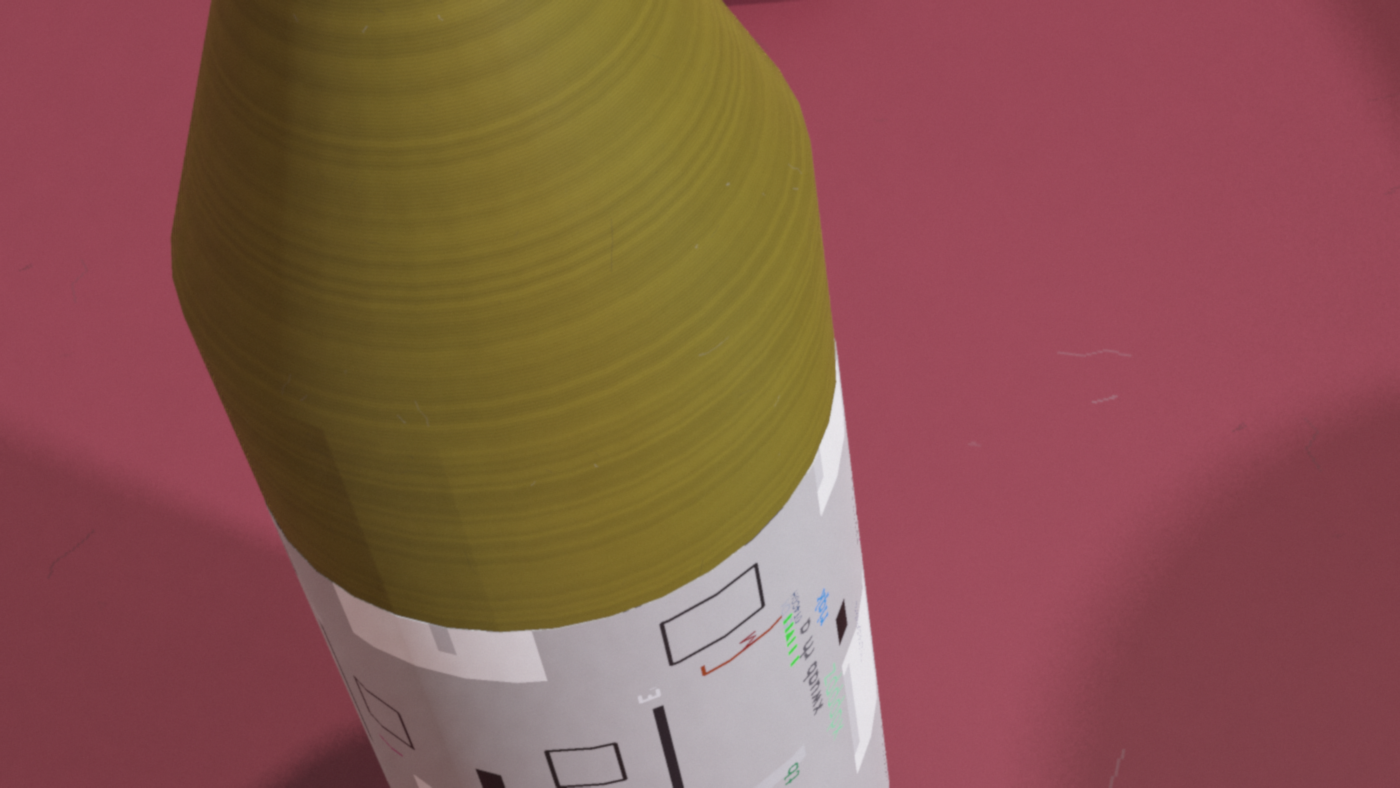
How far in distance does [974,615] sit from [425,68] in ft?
0.803

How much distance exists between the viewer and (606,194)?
24.4cm

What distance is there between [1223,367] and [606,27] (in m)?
0.271

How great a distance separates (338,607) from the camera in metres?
0.293

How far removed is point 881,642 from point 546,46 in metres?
0.235

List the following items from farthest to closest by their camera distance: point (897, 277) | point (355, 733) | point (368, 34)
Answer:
point (897, 277) > point (355, 733) > point (368, 34)

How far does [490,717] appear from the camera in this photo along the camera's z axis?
29.5 cm

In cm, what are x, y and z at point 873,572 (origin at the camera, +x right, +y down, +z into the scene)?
(3.4, 3.5, 46.1)

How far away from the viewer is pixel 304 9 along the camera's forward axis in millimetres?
233

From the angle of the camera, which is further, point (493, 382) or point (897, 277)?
point (897, 277)

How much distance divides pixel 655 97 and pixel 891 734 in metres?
0.217

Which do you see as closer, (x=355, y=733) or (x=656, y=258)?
(x=656, y=258)

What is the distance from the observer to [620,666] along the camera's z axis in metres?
0.287

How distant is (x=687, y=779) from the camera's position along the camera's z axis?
1.018 feet

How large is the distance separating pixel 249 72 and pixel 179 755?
0.795 ft

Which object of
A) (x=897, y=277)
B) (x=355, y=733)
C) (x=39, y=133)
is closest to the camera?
(x=355, y=733)

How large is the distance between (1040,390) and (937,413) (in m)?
0.022

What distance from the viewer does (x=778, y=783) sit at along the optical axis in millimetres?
324

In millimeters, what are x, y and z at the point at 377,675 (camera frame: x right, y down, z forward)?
(-41, 36, 301)

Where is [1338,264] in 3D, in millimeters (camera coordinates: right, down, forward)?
(135, -27, 497)

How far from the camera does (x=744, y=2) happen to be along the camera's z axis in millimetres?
573

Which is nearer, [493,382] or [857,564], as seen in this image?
[493,382]

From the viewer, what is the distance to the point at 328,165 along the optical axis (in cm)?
24.0
